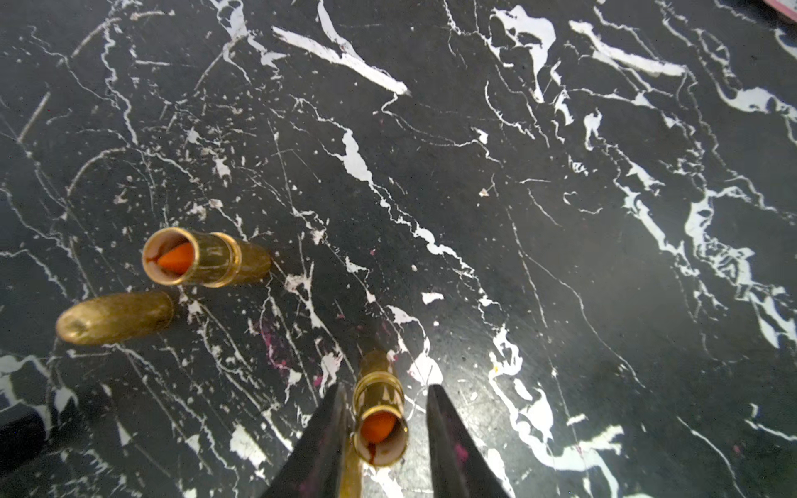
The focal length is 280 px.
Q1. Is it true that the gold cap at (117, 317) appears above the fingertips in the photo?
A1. Yes.

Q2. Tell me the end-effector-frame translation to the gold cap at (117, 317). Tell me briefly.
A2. It needs 4.2 in left, 0.6 in up and 0.9 in forward.

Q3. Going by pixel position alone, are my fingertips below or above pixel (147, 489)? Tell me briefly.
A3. In the shot, the fingertips are above pixel (147, 489).

